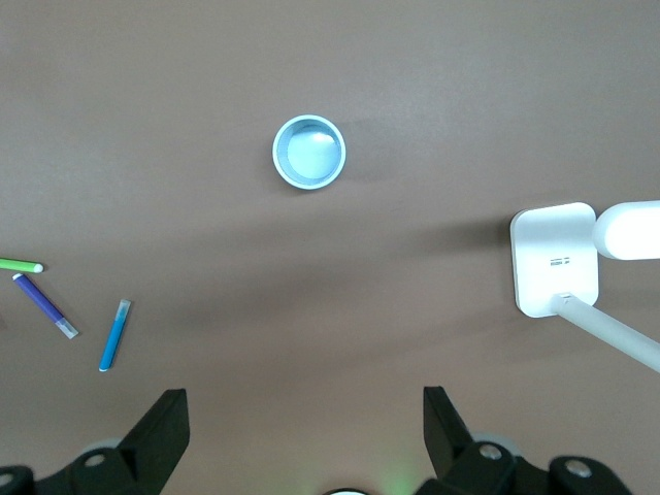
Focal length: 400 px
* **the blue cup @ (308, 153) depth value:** 57.9 centimeters
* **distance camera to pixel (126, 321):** 65.3 centimeters
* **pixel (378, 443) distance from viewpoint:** 68.4 centimeters
